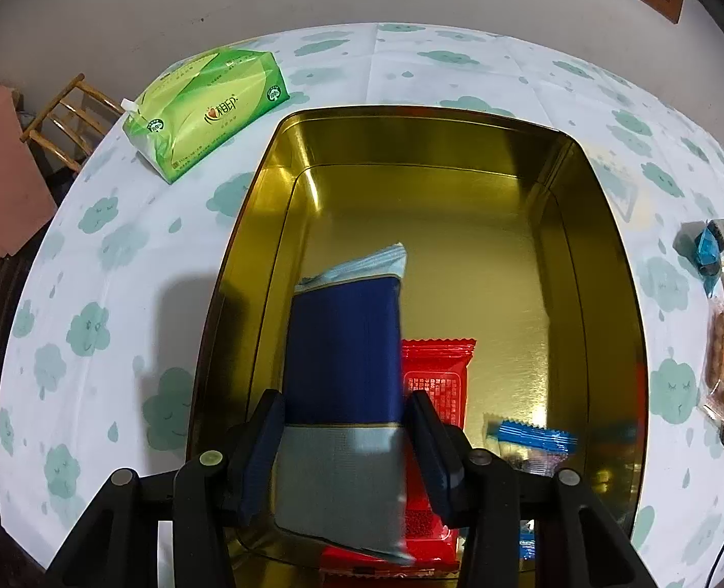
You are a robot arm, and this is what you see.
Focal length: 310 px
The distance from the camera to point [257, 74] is 20.6 cm.
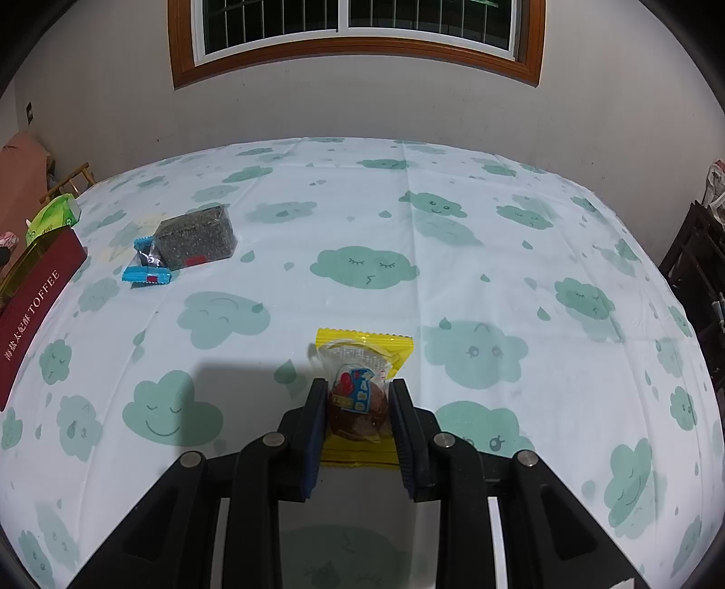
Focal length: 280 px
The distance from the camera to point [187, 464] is 6.0 cm.
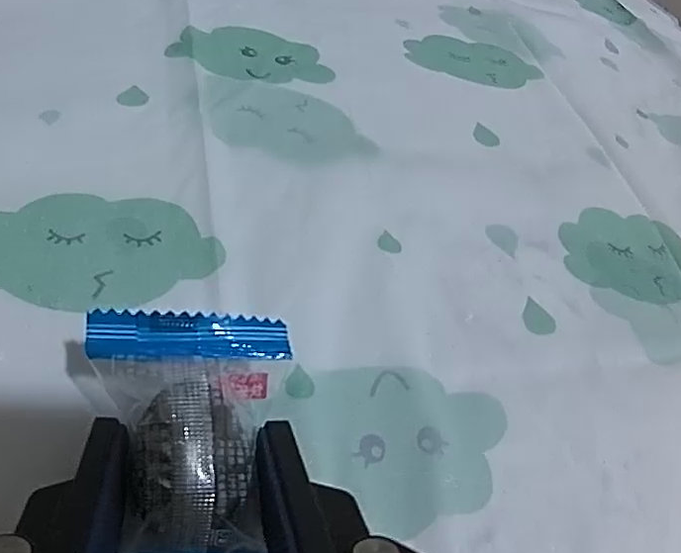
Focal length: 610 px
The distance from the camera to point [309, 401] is 14.2 cm.
